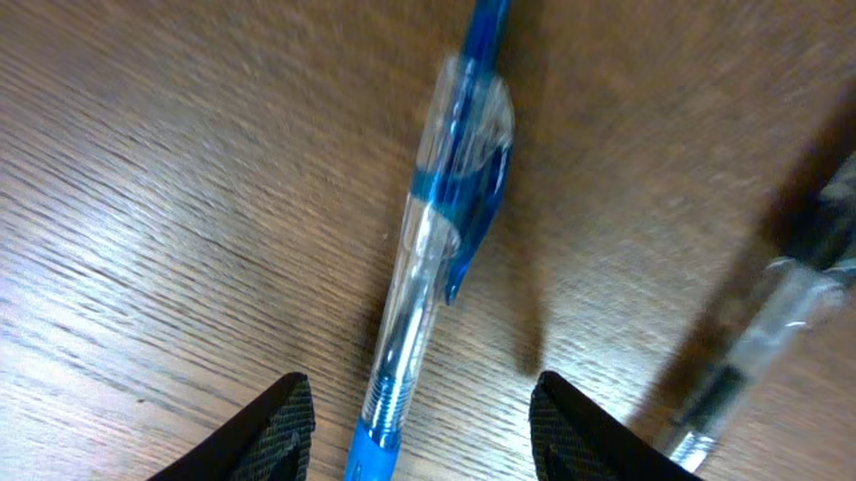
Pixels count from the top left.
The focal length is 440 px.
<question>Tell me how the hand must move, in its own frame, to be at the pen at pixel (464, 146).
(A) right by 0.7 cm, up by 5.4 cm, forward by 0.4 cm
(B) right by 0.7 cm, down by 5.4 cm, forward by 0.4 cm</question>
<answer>A</answer>
